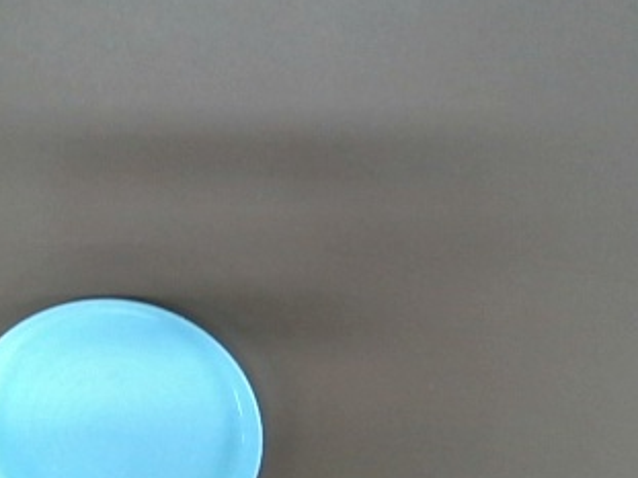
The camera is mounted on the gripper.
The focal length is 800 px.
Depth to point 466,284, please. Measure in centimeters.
Roughly 49.7 cm.

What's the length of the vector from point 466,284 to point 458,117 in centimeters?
About 10.1 cm.

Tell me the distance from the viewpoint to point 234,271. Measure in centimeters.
47.6 cm or so.

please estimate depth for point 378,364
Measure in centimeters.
Close to 50.3 cm.

